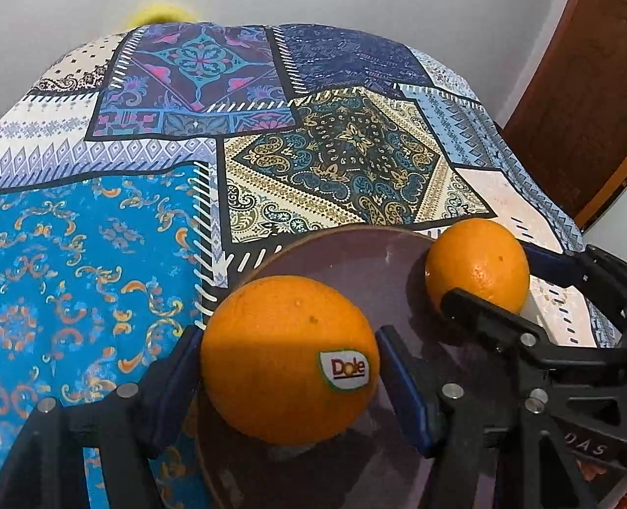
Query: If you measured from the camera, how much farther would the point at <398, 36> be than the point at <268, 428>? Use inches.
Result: 38.1
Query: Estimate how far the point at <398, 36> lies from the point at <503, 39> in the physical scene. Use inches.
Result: 30.0
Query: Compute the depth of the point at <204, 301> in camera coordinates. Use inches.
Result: 5.9
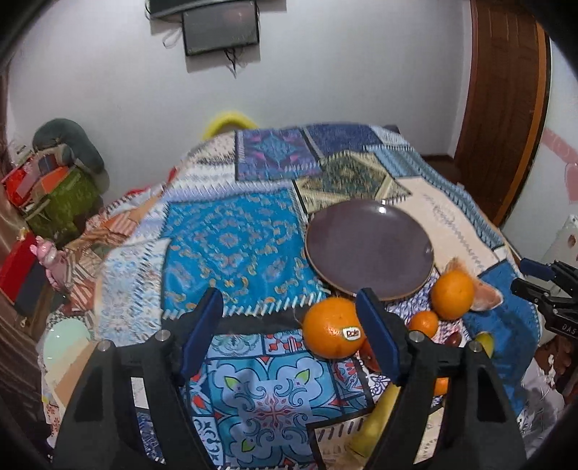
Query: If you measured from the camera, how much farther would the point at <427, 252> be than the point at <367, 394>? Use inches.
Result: 4.4
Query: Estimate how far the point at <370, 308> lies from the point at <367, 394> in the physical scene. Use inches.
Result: 6.1
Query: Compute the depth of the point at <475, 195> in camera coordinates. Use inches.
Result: 55.9
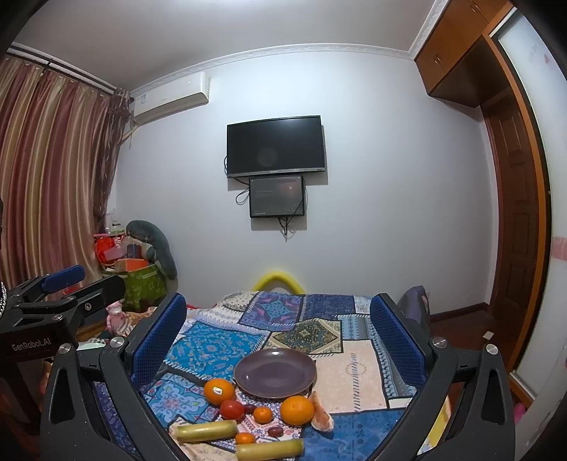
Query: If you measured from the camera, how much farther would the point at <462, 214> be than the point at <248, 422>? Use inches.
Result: 42.0
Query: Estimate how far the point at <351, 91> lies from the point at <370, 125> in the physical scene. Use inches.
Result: 13.3
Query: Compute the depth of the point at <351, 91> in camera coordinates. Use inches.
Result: 56.5
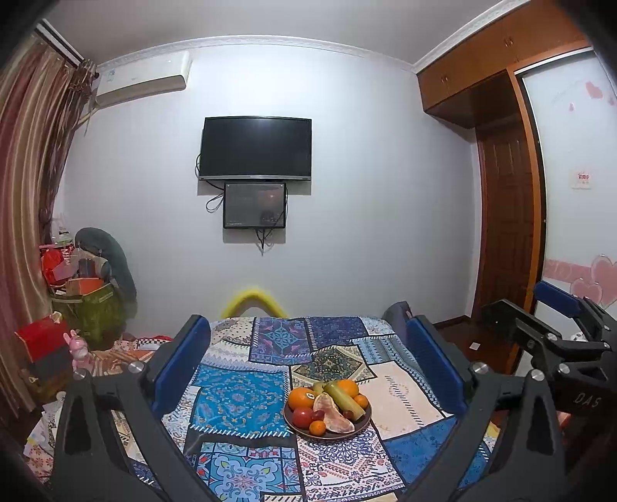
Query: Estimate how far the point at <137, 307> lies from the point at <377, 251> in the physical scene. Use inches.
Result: 72.4
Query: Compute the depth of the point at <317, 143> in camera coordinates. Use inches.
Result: 60.4
